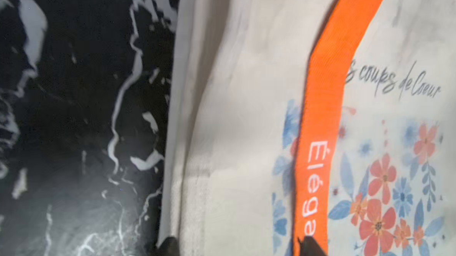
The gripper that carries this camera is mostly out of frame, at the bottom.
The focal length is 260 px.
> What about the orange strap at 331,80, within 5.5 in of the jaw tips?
yep
